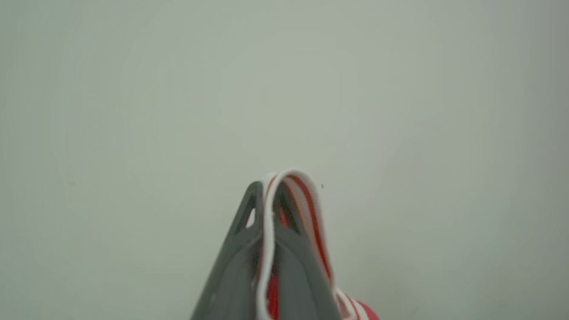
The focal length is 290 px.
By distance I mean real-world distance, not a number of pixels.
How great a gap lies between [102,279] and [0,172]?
0.208m

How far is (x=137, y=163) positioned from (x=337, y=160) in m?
0.280

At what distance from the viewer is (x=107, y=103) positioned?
36.6 cm

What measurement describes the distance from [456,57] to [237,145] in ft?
1.075

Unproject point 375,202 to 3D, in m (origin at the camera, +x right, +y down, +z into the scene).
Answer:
(0.132, 0.063, 0.444)

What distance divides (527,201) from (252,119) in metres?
0.453

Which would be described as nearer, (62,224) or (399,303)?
(62,224)

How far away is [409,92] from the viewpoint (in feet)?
1.383

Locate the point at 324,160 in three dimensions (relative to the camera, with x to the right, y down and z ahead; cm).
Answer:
(5.5, 0.1, 42.2)

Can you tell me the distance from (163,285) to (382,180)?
0.362 m

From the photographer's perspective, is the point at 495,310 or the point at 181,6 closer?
the point at 181,6

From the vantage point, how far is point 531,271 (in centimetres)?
51.1

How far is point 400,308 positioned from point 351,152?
278mm

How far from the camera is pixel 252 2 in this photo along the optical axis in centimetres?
37.0

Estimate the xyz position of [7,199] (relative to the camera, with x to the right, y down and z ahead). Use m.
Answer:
(-0.391, 0.056, 0.368)

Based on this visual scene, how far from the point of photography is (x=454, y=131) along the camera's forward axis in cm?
44.2

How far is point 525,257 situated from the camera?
0.502 m

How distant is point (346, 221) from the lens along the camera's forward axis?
444mm

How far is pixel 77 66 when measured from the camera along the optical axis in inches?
13.86

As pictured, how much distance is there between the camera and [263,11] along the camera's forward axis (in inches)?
14.73
